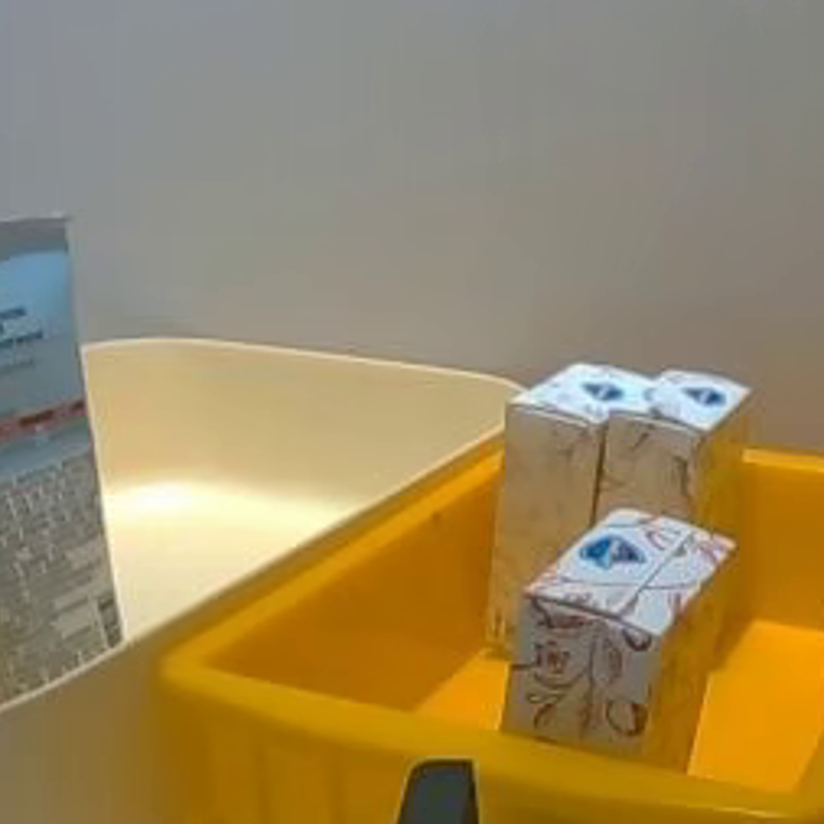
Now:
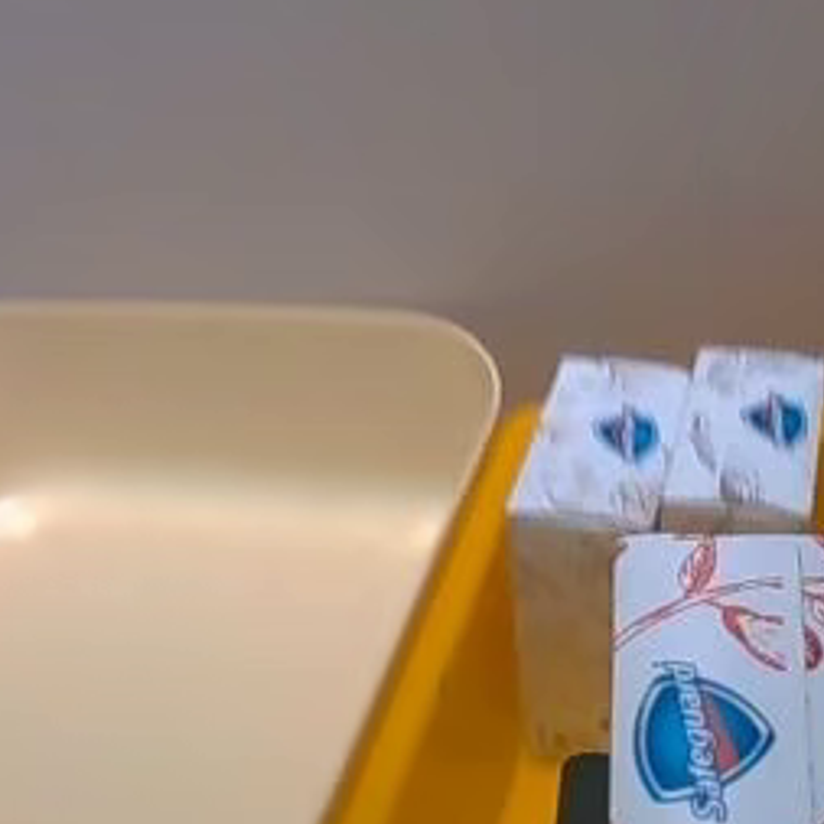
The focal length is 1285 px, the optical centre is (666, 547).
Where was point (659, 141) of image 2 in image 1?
[673, 259]
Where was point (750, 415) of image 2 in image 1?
[687, 390]
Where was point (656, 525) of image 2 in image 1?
[605, 425]
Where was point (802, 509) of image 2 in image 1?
[703, 432]
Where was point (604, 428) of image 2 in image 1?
[588, 386]
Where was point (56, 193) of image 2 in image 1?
[274, 262]
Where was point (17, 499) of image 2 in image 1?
[170, 487]
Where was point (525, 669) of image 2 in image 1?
[496, 553]
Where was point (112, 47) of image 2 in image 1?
[341, 163]
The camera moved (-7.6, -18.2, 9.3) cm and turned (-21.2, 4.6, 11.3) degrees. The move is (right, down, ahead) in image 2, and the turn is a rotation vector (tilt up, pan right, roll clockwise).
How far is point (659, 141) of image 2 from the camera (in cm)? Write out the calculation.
Match in image 1: (673, 259)
Lens distortion: small
Without the rotation = (673, 259) rotated by (21.2, -4.6, -11.3) degrees = (441, -297)
Parallax in y = -297 − 141 = -438 px
Pixels from centre = -297 − 547 = -844 px
Depth = (focal length × move down − pixels from centre × move ahead) / parallax = (1285 × (-18.2) − (-844) × 9.3) / (-438) = (-23387 − (-7849.2)) / (-438) = -15537.8 / (-438) = 35.5 cm
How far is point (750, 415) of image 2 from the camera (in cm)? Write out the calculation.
Match in image 1: (687, 390)
Lens distortion: small
Without the rotation = (687, 390) rotated by (21.2, -4.6, -11.3) degrees = (493, -129)
Parallax in y = -129 − 415 = -544 px
Pixels from centre = -129 − 547 = -676 px
Depth = (focal length × move down − pixels from centre × move ahead) / parallax = (1285 × (-18.2) − (-676) × 9.3) / (-544) = (-23387 − (-6286.8)) / (-544) = -17100.2 / (-544) = 31.4 cm
